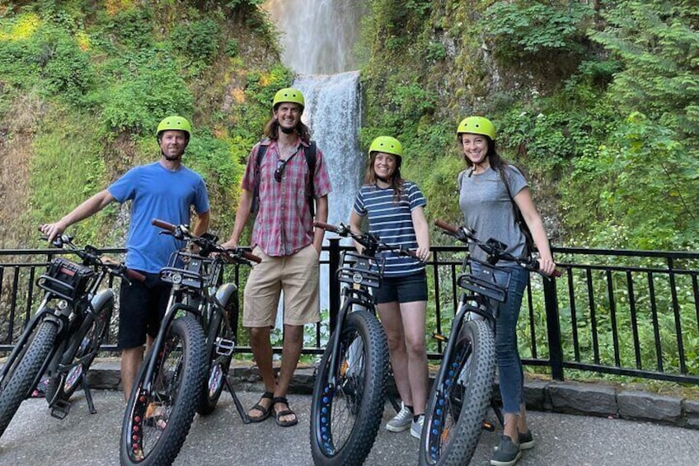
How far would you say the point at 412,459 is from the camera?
10.3 ft

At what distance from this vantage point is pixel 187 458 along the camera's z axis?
10.4ft

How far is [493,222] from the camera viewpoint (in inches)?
123

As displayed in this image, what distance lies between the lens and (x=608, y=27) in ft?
31.4

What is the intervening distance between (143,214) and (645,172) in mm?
6769

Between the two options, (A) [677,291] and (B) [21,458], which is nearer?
(B) [21,458]

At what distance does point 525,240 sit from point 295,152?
72.0 inches

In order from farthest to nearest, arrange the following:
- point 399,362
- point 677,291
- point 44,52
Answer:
point 44,52
point 677,291
point 399,362

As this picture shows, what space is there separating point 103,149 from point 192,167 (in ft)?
8.26

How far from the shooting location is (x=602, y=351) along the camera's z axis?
5488 mm

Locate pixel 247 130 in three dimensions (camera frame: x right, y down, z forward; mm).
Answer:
(-3420, -3434, 15922)

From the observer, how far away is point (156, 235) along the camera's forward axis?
3617 mm

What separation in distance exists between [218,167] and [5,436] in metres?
10.4

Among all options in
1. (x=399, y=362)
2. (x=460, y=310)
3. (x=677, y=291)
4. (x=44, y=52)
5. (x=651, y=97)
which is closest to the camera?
(x=460, y=310)

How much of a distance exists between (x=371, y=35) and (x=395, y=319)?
19109 millimetres

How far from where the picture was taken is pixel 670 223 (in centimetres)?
664

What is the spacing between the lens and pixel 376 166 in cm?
345

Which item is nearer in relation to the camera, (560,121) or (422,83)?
(560,121)

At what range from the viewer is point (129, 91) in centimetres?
1353

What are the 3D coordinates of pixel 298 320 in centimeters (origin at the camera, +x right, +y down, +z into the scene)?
(-39, 67, 365)

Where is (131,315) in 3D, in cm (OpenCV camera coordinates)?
(-165, 62, 358)

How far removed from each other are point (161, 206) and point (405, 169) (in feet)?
36.2
